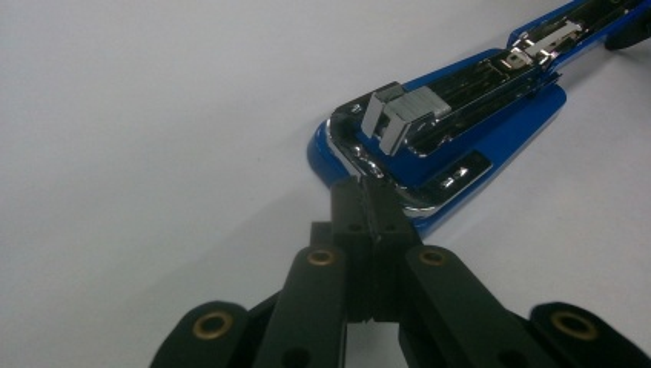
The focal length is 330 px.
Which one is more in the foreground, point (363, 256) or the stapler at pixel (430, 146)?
Point (363, 256)
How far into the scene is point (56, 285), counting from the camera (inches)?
Around 4 inches
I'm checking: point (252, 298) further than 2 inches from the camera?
Yes
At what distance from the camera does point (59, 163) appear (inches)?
Around 4 inches
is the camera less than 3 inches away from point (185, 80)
No
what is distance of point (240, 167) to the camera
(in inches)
Around 5 inches
